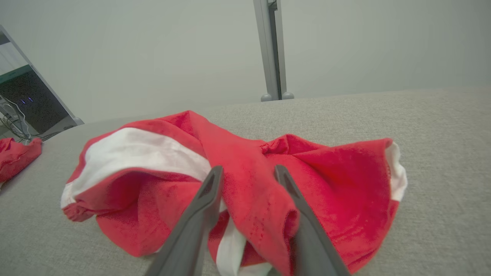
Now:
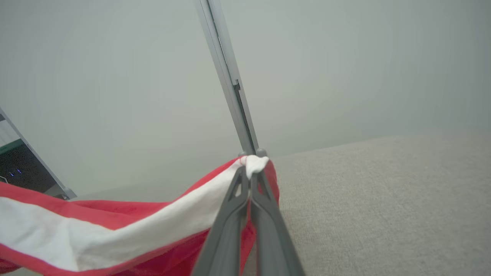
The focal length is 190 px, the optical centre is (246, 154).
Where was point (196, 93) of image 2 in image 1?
[221, 11]
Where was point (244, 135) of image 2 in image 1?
[272, 74]
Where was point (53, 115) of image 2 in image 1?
[54, 31]
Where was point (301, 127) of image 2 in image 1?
[342, 70]
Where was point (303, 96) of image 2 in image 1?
[355, 27]
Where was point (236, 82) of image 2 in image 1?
[273, 1]
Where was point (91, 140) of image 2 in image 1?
[97, 64]
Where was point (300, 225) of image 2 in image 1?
hidden
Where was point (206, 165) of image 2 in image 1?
[223, 105]
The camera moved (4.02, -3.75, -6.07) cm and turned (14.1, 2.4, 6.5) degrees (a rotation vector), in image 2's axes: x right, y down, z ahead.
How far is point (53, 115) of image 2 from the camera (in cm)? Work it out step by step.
In image 1: (54, 31)
Lens distortion: too large to triangulate
Estimated depth ≈ 73.8 cm
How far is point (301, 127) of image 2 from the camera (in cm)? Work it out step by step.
In image 1: (342, 70)
Lens distortion: small
With the camera's turn undone = (342, 70) rotated by (-14.1, -2.4, -6.5) degrees = (319, 114)
Disparity in x = 319 − 301 = 18 px
Pixels from centre = 319 − 246 = 73 px
Depth = (focal length × move right − pixels from centre × move ahead) ÷ disparity = (190 × 4.02 − 73 × (-6.07)) ÷ 18 = (763.8 − (-443.11)) ÷ 18 = 1206.91 ÷ 18 = 67.1 cm
